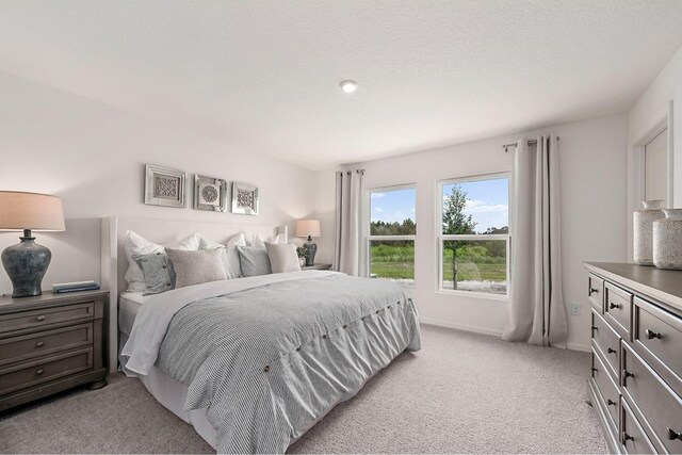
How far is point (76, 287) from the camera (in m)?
2.311
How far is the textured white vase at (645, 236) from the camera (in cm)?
162.8
